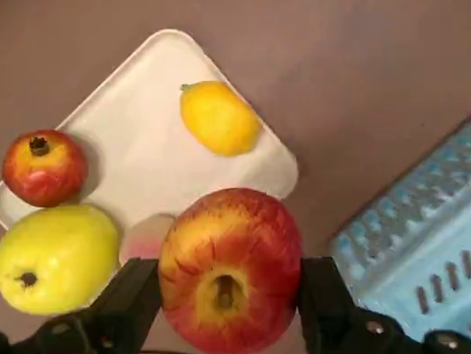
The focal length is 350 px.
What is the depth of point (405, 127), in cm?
37.3
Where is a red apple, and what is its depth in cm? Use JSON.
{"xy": [228, 268], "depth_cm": 12.0}
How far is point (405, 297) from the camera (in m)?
0.402
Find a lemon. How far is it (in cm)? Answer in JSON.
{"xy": [220, 119], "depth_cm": 32.1}
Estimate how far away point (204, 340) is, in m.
0.124
